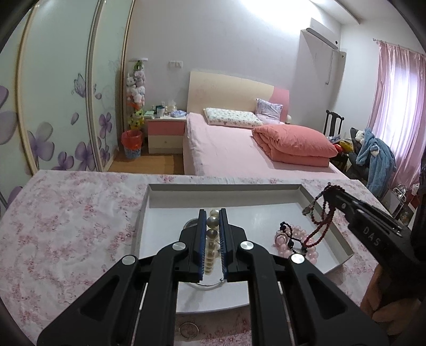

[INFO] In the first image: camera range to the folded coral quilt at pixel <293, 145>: 1.14 metres
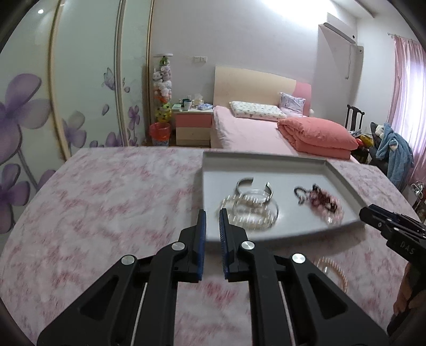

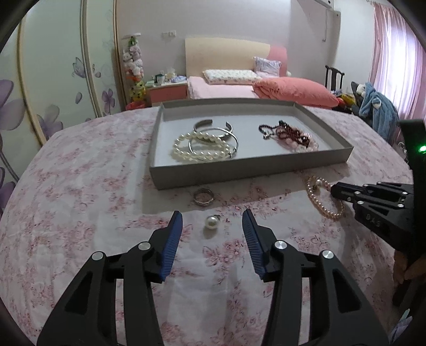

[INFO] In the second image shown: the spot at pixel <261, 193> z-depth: 0.29 metres
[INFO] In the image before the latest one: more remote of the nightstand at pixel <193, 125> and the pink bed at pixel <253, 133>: the nightstand
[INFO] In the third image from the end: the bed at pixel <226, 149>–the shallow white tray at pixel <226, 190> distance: 1.00 metres
